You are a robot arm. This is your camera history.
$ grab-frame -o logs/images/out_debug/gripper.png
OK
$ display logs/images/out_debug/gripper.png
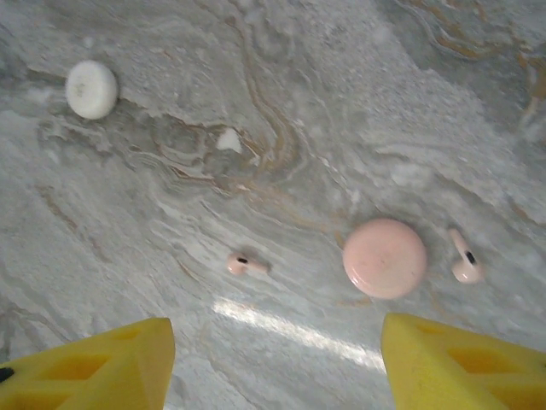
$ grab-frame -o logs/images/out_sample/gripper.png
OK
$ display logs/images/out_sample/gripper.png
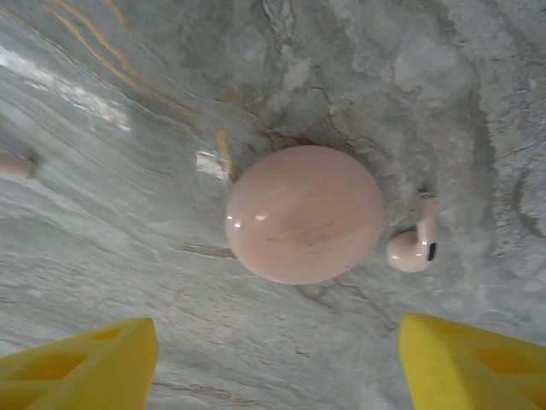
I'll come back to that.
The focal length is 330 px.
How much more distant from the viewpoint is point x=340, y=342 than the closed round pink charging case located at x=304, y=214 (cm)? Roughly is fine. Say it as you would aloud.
eight centimetres
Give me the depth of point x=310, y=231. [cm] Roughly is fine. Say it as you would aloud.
ten centimetres
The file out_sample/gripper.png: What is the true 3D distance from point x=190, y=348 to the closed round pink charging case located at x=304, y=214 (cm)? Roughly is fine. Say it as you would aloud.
twelve centimetres
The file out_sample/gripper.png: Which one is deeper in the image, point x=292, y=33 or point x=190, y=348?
point x=190, y=348
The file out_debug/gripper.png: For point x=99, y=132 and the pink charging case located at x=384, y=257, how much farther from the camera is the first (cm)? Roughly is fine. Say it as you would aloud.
eleven centimetres
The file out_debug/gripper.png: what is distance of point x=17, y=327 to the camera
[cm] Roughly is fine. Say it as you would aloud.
thirty-six centimetres
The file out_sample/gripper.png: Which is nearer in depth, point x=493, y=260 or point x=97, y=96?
point x=97, y=96
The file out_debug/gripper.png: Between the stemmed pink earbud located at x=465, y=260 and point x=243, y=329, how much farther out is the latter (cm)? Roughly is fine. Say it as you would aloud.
seven centimetres
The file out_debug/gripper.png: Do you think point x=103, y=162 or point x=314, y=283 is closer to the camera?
point x=314, y=283
